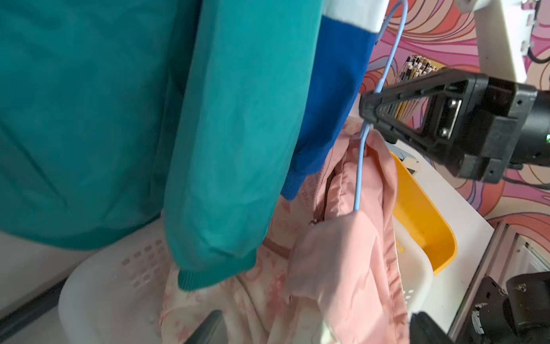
- deeper of pixel (382, 246) and pixel (348, 22): Pixel (382, 246).
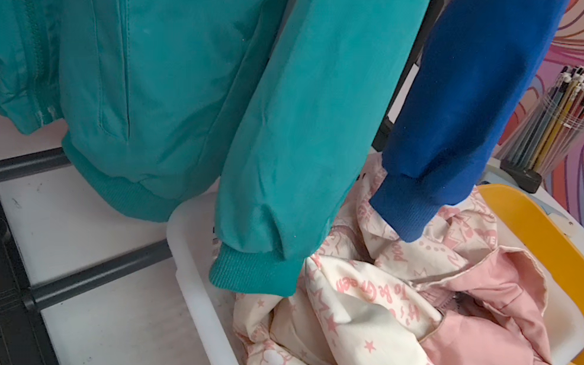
- deeper of pixel (266, 197) and pixel (458, 341): Pixel (458, 341).
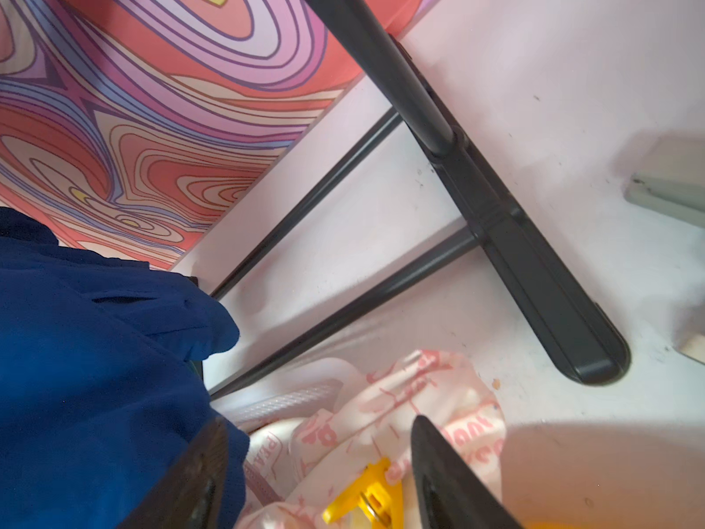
- deeper of pixel (346, 283) and pixel (480, 224): Pixel (346, 283).
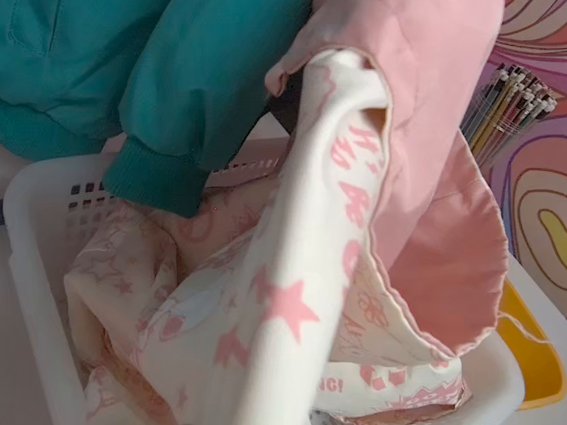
- deeper of pixel (533, 47) and pixel (94, 133): Pixel (533, 47).
